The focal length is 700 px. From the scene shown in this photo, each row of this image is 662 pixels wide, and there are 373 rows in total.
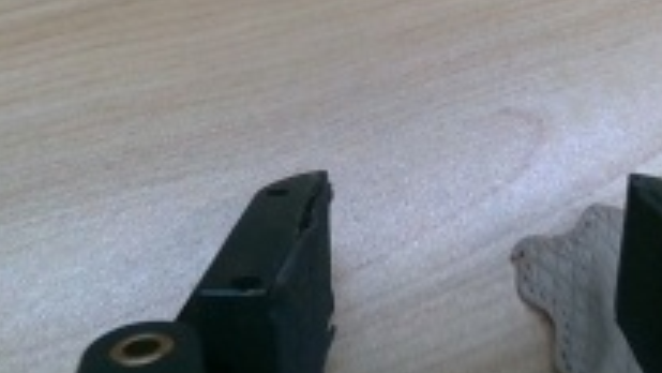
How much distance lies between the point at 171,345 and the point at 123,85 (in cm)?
7.1

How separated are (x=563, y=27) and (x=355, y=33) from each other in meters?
0.041

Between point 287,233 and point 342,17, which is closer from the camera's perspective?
point 287,233

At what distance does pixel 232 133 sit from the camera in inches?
4.87

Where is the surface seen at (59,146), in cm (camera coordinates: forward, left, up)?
(12.3, 4.5, 0.7)

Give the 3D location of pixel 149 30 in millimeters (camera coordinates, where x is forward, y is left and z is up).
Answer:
(133, 33, 29)

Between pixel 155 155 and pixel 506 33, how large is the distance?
0.069 meters

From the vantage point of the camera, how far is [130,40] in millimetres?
132

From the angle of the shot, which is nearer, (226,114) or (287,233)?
(287,233)

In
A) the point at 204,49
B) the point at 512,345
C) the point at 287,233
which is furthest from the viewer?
the point at 204,49

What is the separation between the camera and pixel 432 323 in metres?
0.110

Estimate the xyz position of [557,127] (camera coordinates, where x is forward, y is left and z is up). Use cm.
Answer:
(12.4, -4.1, 1.1)

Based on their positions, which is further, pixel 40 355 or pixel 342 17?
pixel 342 17

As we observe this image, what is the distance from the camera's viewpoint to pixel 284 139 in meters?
0.123

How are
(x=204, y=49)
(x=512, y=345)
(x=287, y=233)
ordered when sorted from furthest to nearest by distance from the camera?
(x=204, y=49) → (x=512, y=345) → (x=287, y=233)

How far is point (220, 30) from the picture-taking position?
0.435 ft

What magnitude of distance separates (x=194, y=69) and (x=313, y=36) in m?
0.022

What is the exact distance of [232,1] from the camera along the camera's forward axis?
0.443 feet

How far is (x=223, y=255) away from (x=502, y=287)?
0.053 metres

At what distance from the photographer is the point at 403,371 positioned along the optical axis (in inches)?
4.20

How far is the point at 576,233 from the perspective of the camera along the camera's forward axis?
0.378 feet

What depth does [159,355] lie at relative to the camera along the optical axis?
6.7 cm
